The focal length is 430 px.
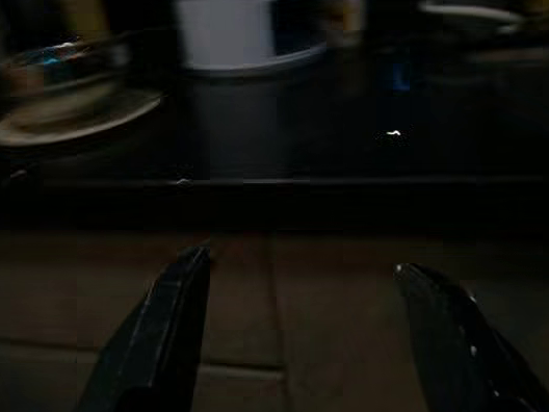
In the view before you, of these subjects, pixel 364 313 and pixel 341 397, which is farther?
pixel 341 397

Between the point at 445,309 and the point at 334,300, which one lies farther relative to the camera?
the point at 334,300

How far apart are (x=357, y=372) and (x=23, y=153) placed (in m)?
0.356

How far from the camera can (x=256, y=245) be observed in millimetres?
326

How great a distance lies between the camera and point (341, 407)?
1.295 ft

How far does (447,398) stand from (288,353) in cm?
31.0

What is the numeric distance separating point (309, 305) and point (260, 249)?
6.2 centimetres

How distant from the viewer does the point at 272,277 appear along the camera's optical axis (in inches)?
13.24

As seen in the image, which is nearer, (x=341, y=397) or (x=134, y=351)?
(x=134, y=351)

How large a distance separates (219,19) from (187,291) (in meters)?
0.538

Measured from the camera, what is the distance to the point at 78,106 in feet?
1.411

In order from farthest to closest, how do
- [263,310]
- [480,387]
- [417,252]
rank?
[263,310]
[417,252]
[480,387]

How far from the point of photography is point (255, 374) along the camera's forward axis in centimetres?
40.5

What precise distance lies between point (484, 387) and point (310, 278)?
25.9 centimetres

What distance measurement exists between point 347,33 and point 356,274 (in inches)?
16.76

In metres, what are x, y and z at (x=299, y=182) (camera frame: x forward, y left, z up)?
(0.281, -0.017, 0.016)

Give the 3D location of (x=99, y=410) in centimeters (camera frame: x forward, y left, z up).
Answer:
(6.3, 2.6, -3.0)

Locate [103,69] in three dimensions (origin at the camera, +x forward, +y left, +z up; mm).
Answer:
(434, 173, 138)

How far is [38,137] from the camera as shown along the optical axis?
0.409m

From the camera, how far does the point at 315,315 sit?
0.343 meters

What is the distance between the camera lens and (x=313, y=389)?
0.393 meters

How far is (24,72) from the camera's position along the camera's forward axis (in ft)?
1.347

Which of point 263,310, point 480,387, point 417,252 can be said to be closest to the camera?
point 480,387
